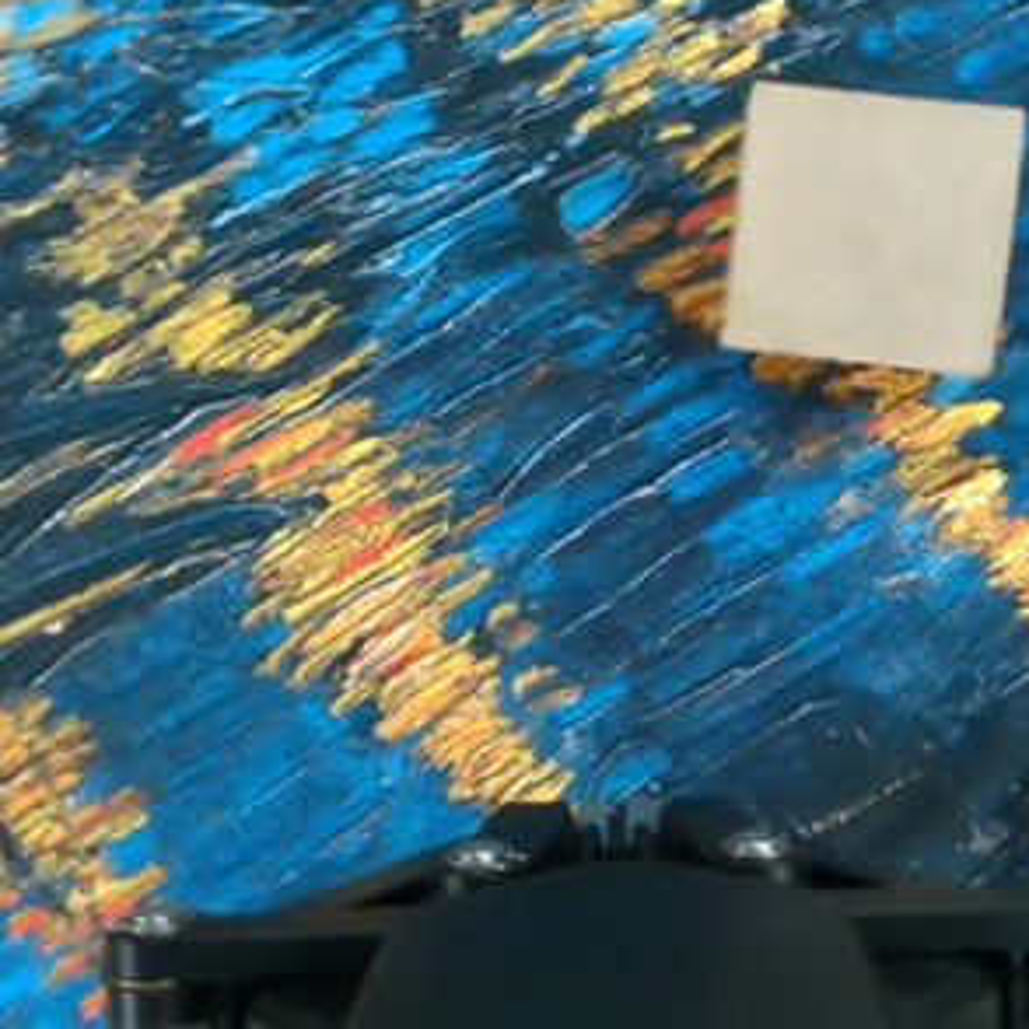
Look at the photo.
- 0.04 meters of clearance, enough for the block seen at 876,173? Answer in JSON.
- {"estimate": false}
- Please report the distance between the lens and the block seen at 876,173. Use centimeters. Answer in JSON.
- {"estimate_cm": 34.3}
